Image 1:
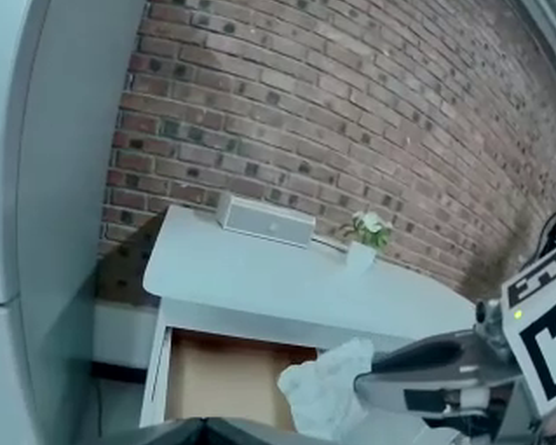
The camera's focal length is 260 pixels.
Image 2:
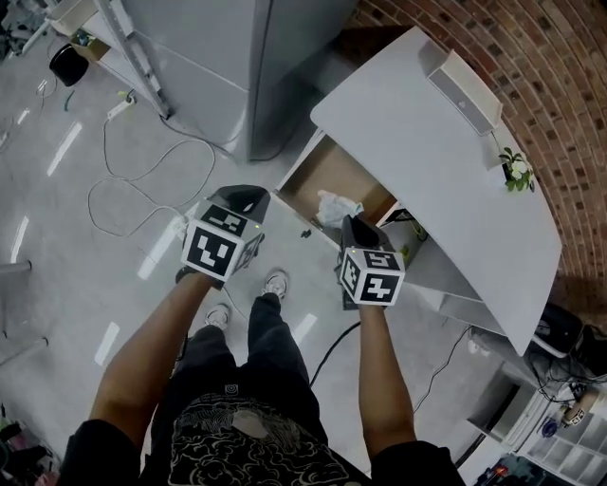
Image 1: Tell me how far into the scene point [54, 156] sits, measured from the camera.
277 millimeters
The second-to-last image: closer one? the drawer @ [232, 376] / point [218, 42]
The drawer @ [232, 376]
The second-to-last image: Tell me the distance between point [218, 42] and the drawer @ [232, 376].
882 millimeters
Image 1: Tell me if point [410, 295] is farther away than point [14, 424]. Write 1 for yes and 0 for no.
1
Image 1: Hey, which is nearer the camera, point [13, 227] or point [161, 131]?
Point [13, 227]
